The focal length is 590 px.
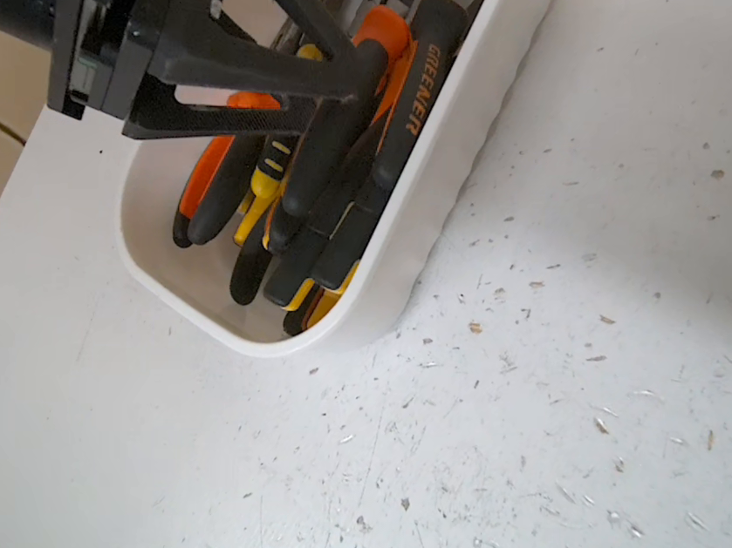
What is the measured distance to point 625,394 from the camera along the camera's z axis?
0.745 feet

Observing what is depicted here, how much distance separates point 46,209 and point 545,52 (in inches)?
14.70

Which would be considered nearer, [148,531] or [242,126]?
[242,126]

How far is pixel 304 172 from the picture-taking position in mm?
255

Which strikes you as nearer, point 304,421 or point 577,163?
point 577,163

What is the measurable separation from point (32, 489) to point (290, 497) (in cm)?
20.4

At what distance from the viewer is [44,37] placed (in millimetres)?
194

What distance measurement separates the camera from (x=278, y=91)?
0.685 ft

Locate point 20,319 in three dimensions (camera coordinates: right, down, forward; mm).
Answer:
(-254, 32, 427)

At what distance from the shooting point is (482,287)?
0.872 ft

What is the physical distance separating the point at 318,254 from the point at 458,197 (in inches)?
2.92

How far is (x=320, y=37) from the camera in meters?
0.22

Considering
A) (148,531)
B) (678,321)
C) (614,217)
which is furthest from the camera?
(148,531)

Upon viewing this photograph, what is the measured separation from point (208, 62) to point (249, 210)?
121 mm

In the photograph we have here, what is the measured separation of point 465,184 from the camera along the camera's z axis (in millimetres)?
282

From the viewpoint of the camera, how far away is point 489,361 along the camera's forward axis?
0.26 metres

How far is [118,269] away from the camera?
38.7 cm

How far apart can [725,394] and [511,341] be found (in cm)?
8.0

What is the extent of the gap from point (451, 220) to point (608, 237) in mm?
70

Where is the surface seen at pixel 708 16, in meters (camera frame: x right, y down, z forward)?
(0.142, -0.099, 0.250)

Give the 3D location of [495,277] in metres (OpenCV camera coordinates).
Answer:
(0.058, 0.002, 0.264)

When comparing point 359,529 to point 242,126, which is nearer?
point 242,126

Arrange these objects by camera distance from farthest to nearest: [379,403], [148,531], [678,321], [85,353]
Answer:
[85,353], [148,531], [379,403], [678,321]
